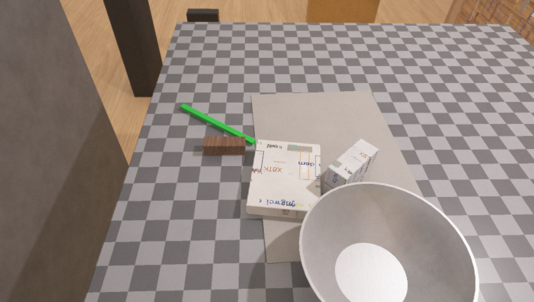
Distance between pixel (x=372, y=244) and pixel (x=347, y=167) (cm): 10.2cm
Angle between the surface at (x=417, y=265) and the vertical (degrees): 45°
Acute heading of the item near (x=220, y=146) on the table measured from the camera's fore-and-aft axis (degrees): 87°
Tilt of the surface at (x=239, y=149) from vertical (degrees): 1°
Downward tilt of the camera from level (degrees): 46°
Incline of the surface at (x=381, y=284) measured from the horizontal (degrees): 0°
